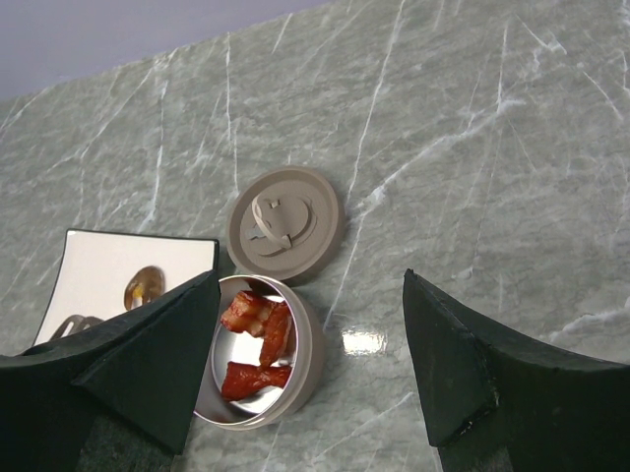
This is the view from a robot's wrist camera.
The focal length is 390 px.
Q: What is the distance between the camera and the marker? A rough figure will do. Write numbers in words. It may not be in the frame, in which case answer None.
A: None
Q: Can you tell how far the spot at pixel (580,400) is from the camera? A rough figure will do. Write numbers in words.
A: five centimetres
Q: Depth estimate for the spot at pixel (0,131), please. A rough figure will do. Write numbers in words.
A: sixty-three centimetres
Q: Find the round metal lunch box and give the pixel. It may not be in the frame, in which case answer None.
A: (306,374)
